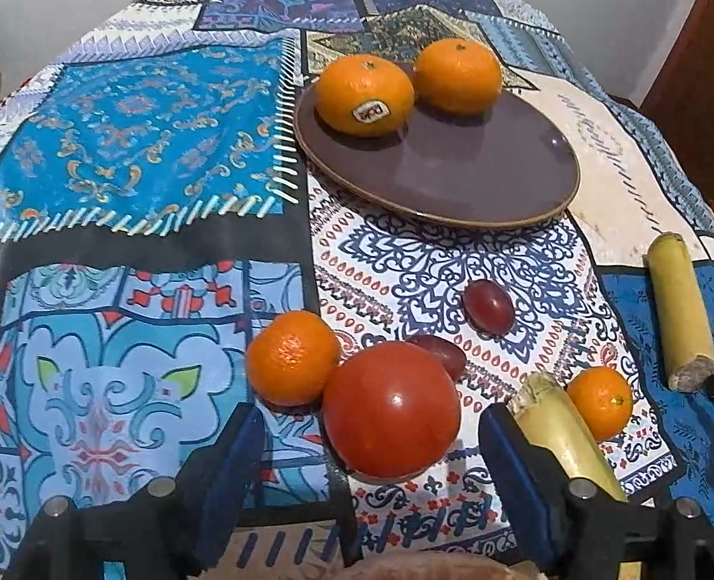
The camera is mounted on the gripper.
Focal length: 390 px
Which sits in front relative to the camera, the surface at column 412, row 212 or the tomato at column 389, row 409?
The tomato at column 389, row 409
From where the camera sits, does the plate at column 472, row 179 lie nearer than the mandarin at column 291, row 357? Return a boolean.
False
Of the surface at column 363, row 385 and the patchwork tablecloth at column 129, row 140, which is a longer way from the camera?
The patchwork tablecloth at column 129, row 140
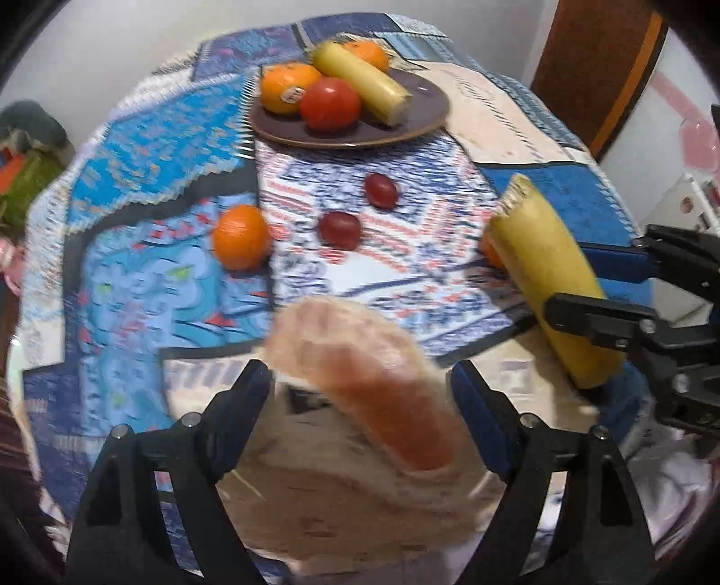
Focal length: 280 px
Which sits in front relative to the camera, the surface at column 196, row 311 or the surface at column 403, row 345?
The surface at column 403, row 345
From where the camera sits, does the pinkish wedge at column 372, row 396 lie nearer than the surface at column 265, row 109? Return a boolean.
True
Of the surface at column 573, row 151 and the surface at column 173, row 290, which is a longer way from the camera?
The surface at column 573, row 151
